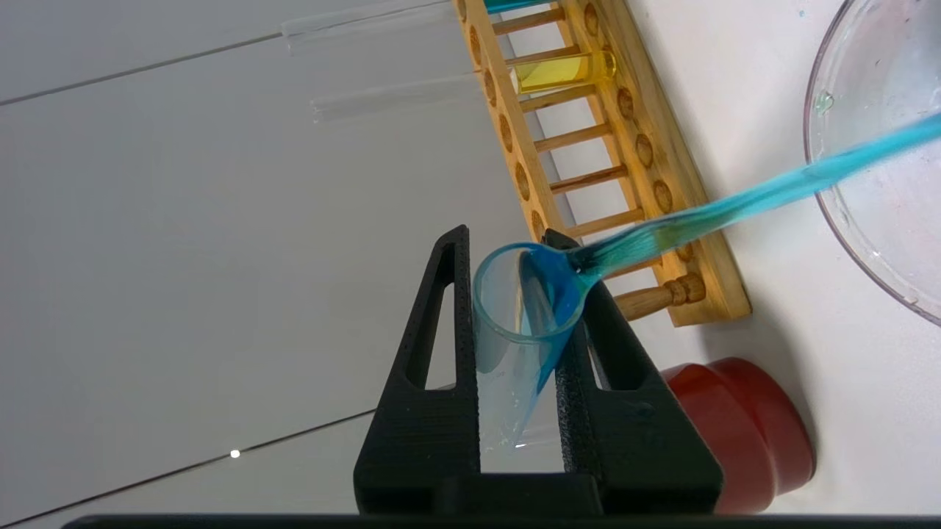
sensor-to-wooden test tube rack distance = 0.252 meters
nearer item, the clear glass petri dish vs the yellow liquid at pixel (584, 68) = The clear glass petri dish
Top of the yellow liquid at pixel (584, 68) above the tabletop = 0.069 meters
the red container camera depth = 0.219 meters
